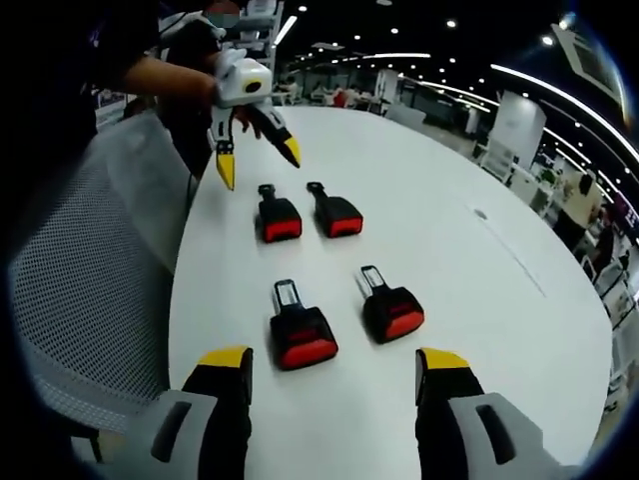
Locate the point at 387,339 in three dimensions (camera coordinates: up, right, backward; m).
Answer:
(-0.086, 0.058, -0.181)

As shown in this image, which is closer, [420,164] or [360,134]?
[420,164]

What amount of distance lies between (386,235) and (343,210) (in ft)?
0.251

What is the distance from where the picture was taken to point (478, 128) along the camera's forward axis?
3.806 m

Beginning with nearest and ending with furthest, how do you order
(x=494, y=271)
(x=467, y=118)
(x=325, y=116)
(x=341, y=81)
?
(x=494, y=271) → (x=325, y=116) → (x=467, y=118) → (x=341, y=81)

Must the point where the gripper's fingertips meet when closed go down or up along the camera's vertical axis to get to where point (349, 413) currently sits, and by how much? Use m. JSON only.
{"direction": "down", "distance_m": 0.075}

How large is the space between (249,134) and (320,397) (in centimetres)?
78.3

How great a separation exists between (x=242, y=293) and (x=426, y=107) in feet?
21.071

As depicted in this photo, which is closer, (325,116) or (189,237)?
(189,237)

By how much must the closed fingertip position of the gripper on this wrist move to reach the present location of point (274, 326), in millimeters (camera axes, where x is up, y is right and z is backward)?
(-4, -48, -41)

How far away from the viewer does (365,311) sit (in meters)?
0.206

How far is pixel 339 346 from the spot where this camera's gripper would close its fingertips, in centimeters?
6.4

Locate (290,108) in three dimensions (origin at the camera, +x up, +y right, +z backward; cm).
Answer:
(97.9, -25.6, -124.2)

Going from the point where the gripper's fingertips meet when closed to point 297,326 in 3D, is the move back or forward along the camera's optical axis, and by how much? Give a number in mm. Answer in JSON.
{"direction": "forward", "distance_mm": 38}

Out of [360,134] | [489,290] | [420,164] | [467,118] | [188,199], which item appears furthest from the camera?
[467,118]

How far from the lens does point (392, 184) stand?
1.459ft

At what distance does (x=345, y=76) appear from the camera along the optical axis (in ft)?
15.161

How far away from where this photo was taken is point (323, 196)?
0.346 m

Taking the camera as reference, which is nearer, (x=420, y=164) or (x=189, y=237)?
(x=189, y=237)

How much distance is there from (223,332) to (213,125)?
0.864 ft

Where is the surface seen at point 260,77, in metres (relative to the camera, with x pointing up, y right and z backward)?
(0.222, -0.086, -0.200)

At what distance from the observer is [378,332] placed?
18.4cm

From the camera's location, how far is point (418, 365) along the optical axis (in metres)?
0.088

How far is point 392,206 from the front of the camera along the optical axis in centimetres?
37.2

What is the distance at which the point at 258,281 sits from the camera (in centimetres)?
22.4

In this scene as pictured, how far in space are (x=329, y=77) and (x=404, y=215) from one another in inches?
255.03

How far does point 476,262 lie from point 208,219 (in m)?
0.438
